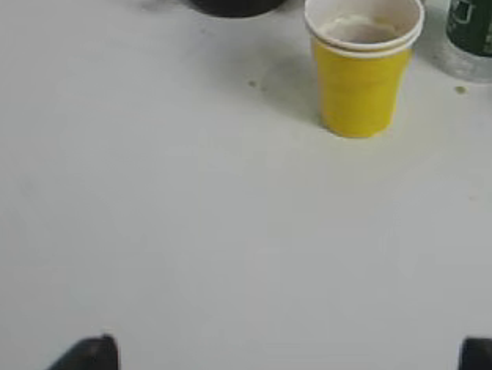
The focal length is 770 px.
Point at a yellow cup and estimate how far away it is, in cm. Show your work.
Location: (363, 19)
Endpoints: (315, 57), (409, 57)
Apparent size = 409 - 315 = 94 px
Actual size ≈ 5.6 cm
Depth = focal length * actual size / apparent size = 770 * 5.6 / 94 = 45.9 cm
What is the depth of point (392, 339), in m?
0.40
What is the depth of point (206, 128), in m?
0.52
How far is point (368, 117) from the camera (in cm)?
49.5
